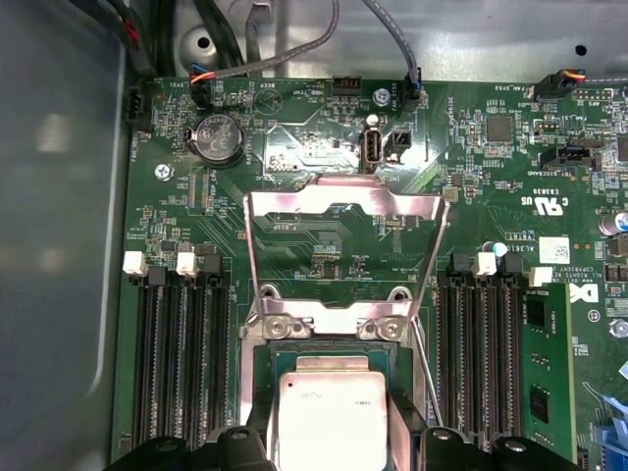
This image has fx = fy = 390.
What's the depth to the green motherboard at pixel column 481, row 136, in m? 0.170m
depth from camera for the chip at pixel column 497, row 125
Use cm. 17.0cm
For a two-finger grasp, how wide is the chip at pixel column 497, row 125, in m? 0.011m
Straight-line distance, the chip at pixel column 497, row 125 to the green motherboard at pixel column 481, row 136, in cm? 0.9cm
